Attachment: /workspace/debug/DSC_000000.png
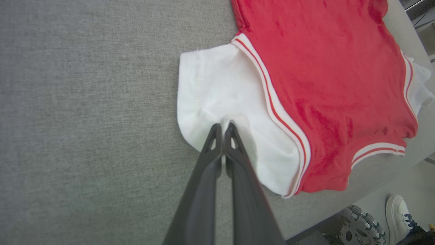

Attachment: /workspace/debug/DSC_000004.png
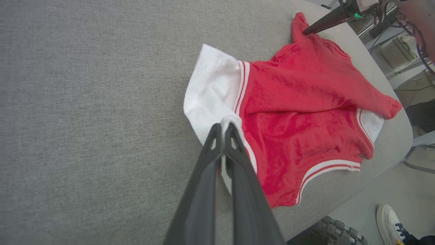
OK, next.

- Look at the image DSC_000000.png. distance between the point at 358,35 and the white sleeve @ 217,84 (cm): 26.0
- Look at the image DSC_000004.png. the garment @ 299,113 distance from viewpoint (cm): 23.4
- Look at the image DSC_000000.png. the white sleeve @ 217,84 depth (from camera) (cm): 13.9
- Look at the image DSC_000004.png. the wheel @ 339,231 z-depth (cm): 42.0
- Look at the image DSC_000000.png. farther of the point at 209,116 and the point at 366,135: point at 366,135
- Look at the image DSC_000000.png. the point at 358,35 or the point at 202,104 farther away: point at 358,35
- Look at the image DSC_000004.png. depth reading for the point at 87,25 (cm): 17.3
